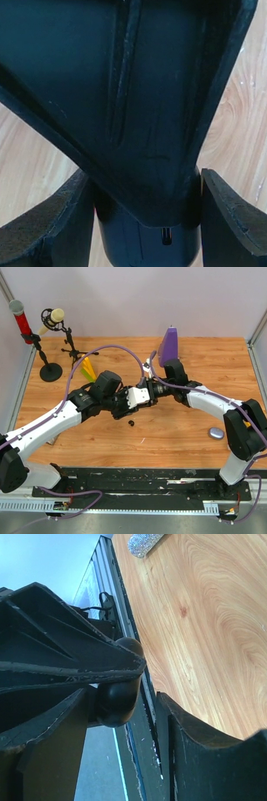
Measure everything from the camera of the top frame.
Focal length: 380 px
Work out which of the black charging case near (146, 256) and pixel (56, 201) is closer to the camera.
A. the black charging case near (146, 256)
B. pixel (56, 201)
B. pixel (56, 201)
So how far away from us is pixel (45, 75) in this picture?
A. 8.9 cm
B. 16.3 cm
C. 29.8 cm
A. 8.9 cm
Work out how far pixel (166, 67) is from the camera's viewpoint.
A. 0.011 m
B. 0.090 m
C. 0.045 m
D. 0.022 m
B. 0.090 m
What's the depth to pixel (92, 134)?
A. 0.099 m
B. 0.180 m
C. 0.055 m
A. 0.099 m
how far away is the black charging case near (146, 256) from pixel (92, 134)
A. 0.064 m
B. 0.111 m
A. 0.064 m
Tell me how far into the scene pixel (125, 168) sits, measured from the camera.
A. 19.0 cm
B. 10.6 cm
B. 10.6 cm
